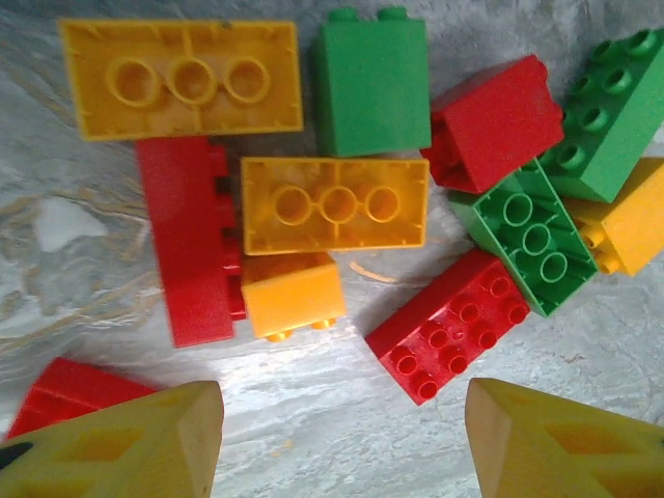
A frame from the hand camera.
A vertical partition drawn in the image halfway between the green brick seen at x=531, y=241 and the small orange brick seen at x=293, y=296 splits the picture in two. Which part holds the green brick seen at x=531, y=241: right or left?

Right

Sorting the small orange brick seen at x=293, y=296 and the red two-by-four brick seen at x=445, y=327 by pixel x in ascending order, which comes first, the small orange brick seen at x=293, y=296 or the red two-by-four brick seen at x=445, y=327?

The small orange brick

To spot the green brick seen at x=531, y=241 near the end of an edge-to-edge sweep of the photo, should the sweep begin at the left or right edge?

Left

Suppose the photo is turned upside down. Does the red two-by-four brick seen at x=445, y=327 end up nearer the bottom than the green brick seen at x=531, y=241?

No

